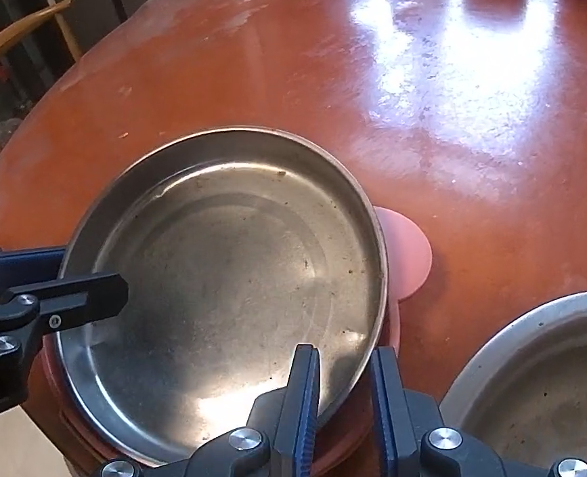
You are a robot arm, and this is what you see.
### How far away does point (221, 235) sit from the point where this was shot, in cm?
18 cm.

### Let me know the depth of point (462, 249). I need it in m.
0.19 m.

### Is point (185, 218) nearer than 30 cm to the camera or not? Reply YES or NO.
YES.

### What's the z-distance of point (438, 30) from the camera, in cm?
32 cm.

